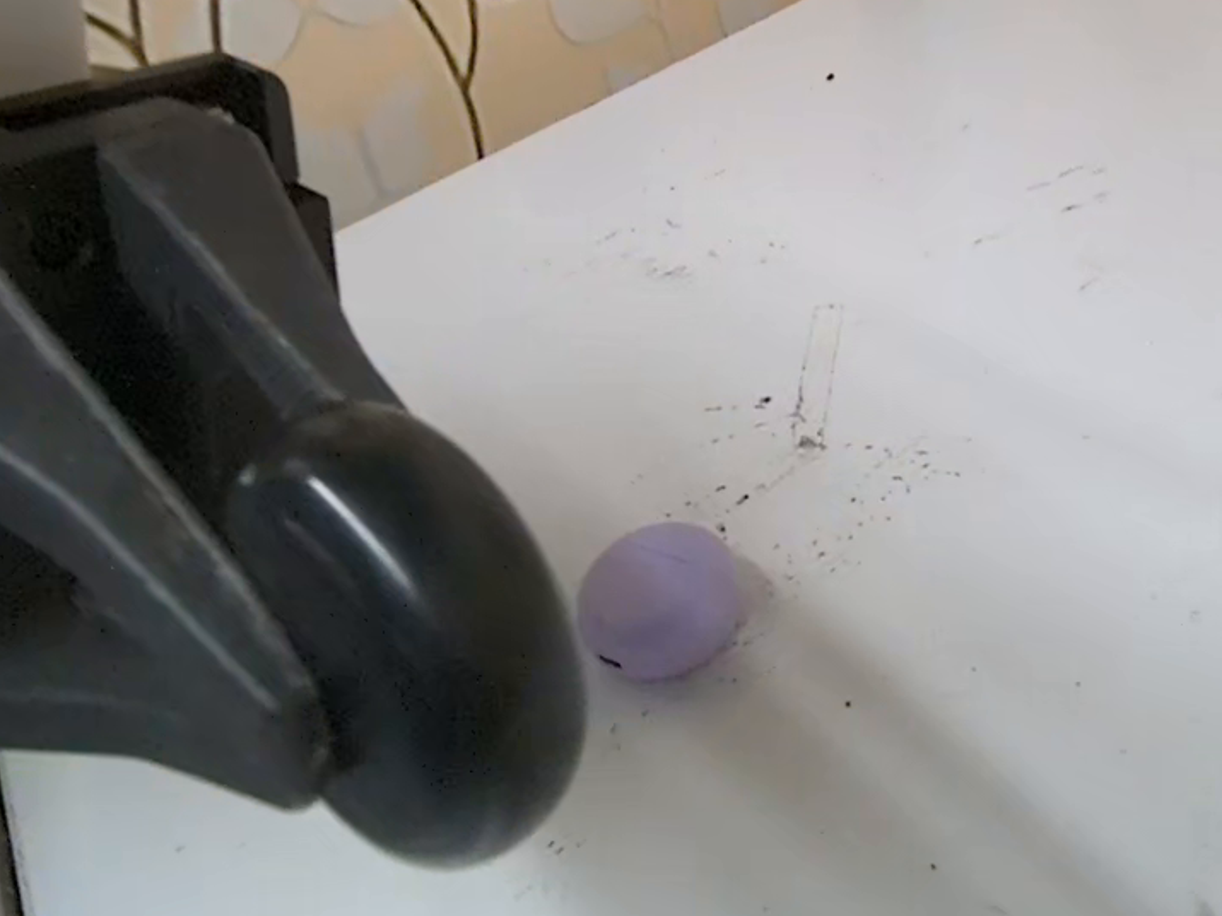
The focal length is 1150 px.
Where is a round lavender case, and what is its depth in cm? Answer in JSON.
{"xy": [667, 581], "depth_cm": 33.2}
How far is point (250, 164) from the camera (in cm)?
16.0
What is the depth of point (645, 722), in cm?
32.2
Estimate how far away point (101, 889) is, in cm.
31.8
